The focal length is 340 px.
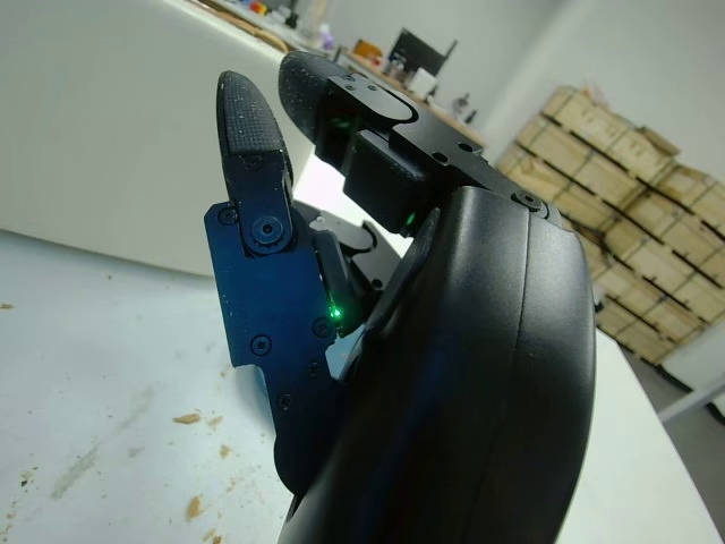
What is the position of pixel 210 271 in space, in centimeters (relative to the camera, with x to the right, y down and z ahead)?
(-10.1, 0.2, 24.2)

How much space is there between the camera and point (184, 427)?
6.52 inches

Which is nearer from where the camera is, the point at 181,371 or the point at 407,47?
the point at 181,371

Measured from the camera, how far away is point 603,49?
7.948ft

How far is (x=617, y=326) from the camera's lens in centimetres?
249.5

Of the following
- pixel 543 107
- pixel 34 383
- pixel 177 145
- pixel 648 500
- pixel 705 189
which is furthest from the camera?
pixel 543 107

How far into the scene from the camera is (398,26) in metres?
2.58

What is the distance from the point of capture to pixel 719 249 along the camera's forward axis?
7.098 ft

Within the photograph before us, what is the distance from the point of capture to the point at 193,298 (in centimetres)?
22.0

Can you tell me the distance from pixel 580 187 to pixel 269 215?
9.686ft

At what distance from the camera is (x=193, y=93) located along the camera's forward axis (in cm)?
16.9

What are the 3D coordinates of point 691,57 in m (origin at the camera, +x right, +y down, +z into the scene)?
(2.356, -1.465, 2.267)

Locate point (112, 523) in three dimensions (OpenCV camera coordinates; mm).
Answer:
(-93, 99, 129)

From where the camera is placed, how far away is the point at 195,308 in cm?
21.6

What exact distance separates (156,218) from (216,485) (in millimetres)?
152

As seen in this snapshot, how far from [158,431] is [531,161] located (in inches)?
112.97

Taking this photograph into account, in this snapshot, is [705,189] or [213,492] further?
[705,189]

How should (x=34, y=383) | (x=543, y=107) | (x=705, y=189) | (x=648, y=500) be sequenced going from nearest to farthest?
(x=34, y=383) < (x=648, y=500) < (x=705, y=189) < (x=543, y=107)

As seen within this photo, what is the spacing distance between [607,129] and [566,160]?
0.976 ft

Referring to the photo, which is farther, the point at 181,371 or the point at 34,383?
the point at 181,371

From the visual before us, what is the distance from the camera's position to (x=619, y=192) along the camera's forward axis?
7.815ft

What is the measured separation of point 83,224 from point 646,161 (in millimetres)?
3072

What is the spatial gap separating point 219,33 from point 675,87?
3399 millimetres
